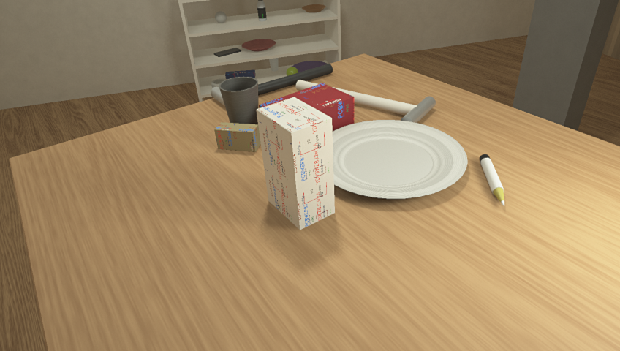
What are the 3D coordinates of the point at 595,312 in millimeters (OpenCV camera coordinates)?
(314, 151, 484)

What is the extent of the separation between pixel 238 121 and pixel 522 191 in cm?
51.3

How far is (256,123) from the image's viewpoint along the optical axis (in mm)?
874

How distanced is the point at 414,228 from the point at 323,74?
1.968 feet

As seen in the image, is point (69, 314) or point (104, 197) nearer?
point (69, 314)

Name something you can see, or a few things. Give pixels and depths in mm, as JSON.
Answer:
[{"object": "plate", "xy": [395, 159], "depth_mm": 763}, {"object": "marker", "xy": [492, 178], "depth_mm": 679}, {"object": "box", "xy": [237, 137], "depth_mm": 808}]

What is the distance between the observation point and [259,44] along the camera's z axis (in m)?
2.760

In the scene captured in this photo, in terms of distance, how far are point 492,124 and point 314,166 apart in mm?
447

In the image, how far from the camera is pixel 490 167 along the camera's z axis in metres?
0.703

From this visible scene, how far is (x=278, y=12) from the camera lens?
2694 mm

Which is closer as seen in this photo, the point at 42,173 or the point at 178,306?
the point at 178,306

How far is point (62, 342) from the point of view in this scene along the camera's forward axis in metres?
0.490

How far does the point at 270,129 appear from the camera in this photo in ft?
1.928

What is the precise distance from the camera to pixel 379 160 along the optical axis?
762mm

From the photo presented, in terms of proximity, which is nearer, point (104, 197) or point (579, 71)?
point (104, 197)

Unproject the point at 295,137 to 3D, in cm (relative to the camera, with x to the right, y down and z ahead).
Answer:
(-1.8, -4.8, 54.7)

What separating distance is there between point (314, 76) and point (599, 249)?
0.725 metres

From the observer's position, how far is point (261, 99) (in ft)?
3.348
